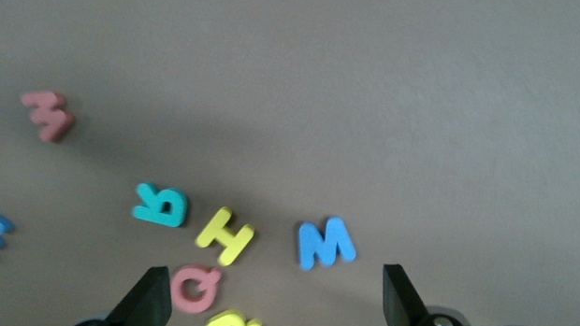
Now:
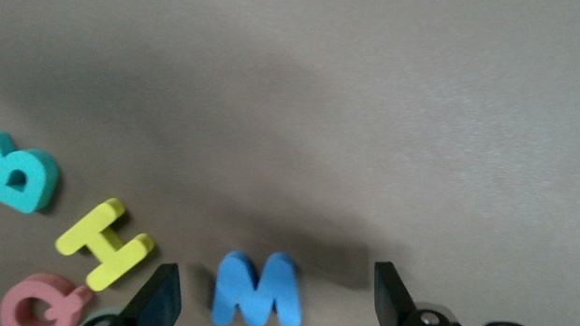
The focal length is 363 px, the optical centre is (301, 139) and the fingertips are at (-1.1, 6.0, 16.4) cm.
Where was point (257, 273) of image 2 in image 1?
[322, 231]
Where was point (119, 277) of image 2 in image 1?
[238, 254]
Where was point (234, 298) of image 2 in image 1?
[312, 248]
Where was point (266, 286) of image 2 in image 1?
[329, 238]
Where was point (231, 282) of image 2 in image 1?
[308, 240]
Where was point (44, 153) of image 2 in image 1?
[178, 189]
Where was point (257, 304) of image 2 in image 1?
[327, 249]
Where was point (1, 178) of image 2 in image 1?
[156, 208]
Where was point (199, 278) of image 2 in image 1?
[287, 243]
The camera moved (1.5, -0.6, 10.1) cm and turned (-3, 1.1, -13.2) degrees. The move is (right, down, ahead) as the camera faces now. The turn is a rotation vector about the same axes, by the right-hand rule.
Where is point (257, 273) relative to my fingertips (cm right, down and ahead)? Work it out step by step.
In image 1: (322, 231)
Lens distortion: small
With the camera's turn undone = (322, 231) rotated by (3, -1.1, 13.2) degrees = (296, 213)
Disparity in y = 213 - 273 = -60 px
Pixels from centre = 213 - 139 = 74 px
Depth = (focal length × move down - pixels from centre × move ahead) / disparity = (363 × (-0.6) - 74 × 10.1) / (-60) = (-217.8 - 747.4) / (-60) = -965.2 / (-60) = 16.1 cm
Right of the camera = (x - centre x) × depth / focal length = (257 - 301) × 16.1 / 363 = -2.0 cm
Down from the camera = (y - centre y) × depth / focal length = (273 - 139) × 16.1 / 363 = 5.9 cm
Offset = (right, down, depth) - fingertips = (-2.0, 5.9, 16.1) - (-1.1, 6.0, 16.4) = (-0.9, -0.1, -0.3) cm
Between the fingers? yes
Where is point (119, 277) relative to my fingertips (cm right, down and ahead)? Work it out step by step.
In image 1: (238, 254)
Lens distortion: small
With the camera's turn undone = (238, 254) rotated by (3, -1.1, 13.2) degrees = (210, 216)
Disparity in x = 210 - 119 = 91 px
Pixels from centre = 210 - 301 = -91 px
Depth = (focal length × move right - pixels from centre × move ahead) / disparity = (363 × 1.5 - (-91) × 10.1) / 91 = (544.5 - (-919.1)) / 91 = 1463.6 / 91 = 16.1 cm
Right of the camera = (x - centre x) × depth / focal length = (119 - 301) × 16.1 / 363 = -8.1 cm
Down from the camera = (y - centre y) × depth / focal length = (277 - 139) × 16.1 / 363 = 6.1 cm
Offset = (right, down, depth) - fingertips = (-8.1, 6.1, 16.1) - (-1.1, 6.0, 16.4) = (-7.0, 0.1, -0.3) cm
Between the fingers? no
